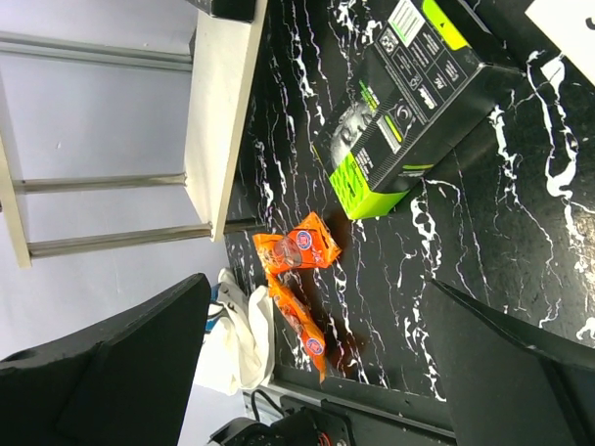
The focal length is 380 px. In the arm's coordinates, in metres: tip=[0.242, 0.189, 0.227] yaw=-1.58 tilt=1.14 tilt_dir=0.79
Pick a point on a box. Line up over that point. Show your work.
Box: at (434, 73)
Spot straight below the gripper: (575, 235)
Offset right in the image ≈ -0.078 m
Offset up in the image ≈ 0.113 m
Image right, in the arm's axes = (cos(yaw), sin(yaw)) = (cos(-1.58), sin(-1.58)) = (-0.009, -1.000)
Image up, in the arm's axes = (-sin(yaw), cos(yaw)) = (1.000, -0.009)
Move = offset right × image right + offset up × image up = -0.078 × (-0.009, -1.000) + 0.113 × (1.000, -0.009) = (0.114, 0.077) m
New position = tip + move = (0.242, 0.189) + (0.114, 0.077) = (0.356, 0.266) m
Distance to move = √(0.114² + 0.077²) = 0.138 m
Lined up already (within 0.02 m)? 0.138 ≥ 0.02, so no
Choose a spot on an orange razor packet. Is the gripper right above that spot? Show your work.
Orange razor packet: at (297, 313)
Spot straight below the gripper: (575, 235)
Offset right in the image ≈ -0.342 m
Offset up in the image ≈ -0.160 m
Image right, in the arm's axes = (cos(yaw), sin(yaw)) = (cos(-1.58), sin(-1.58)) = (-0.009, -1.000)
Image up, in the arm's axes = (-sin(yaw), cos(yaw)) = (1.000, -0.009)
Move = offset right × image right + offset up × image up = -0.342 × (-0.009, -1.000) + (-0.160) × (1.000, -0.009) = (-0.157, 0.343) m
New position = tip + move = (0.242, 0.189) + (-0.157, 0.343) = (0.085, 0.532) m
Distance to move = √((-0.157)² + 0.343²) = 0.377 m
Lined up (within 0.02 m)? 0.377 ≥ 0.02, so no
